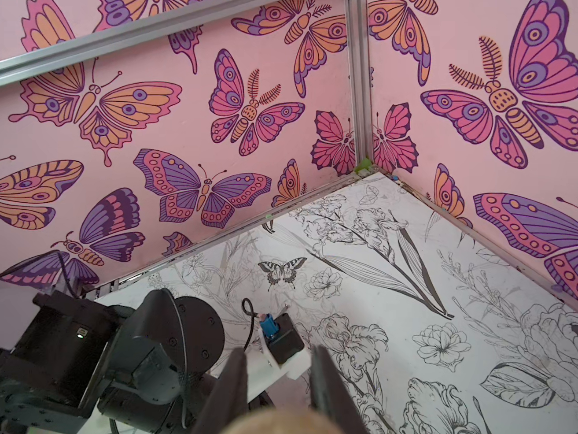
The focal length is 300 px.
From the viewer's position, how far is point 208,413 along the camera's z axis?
0.070 metres

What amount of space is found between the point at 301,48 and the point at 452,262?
46.4 centimetres

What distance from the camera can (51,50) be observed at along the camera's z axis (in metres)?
0.420

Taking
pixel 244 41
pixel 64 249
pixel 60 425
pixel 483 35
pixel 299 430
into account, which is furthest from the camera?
pixel 64 249

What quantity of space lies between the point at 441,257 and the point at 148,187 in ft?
1.856

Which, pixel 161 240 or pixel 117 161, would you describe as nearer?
pixel 117 161

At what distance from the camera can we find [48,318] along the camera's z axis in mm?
231

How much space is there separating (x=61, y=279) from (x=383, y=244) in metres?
0.673

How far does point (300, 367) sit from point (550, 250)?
0.393m

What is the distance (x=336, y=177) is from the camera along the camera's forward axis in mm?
796

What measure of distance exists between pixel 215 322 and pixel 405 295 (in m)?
0.316

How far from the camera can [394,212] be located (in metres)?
0.596

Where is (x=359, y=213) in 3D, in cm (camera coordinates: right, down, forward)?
(14.2, -1.0, 61.3)

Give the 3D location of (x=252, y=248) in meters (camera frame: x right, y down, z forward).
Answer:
(-0.075, 0.057, 0.603)

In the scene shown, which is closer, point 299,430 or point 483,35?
point 299,430

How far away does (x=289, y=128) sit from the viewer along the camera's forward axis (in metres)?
0.667

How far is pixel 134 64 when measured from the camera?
0.492 m

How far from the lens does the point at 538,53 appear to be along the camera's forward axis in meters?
0.351

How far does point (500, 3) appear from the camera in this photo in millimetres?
363

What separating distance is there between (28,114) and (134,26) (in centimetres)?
22.6

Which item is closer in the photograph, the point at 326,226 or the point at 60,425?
the point at 60,425

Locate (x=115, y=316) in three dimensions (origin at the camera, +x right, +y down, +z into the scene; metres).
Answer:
(-0.163, 0.086, 0.279)

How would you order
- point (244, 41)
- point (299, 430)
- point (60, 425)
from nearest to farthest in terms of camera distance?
point (299, 430) < point (60, 425) < point (244, 41)
